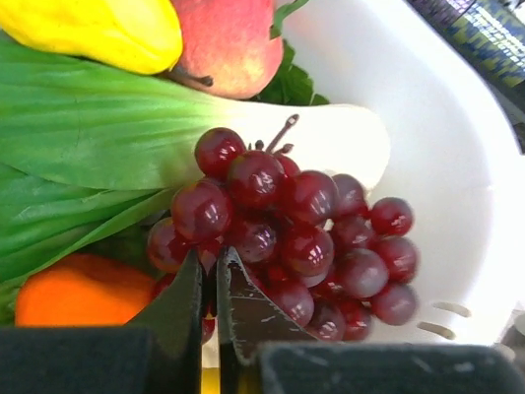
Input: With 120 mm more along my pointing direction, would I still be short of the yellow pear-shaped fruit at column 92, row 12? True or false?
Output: false
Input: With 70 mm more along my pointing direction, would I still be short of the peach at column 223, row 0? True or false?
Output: true
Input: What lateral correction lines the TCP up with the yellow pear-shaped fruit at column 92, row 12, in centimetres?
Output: left by 4.9 cm
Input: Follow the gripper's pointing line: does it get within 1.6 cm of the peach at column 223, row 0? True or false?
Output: false
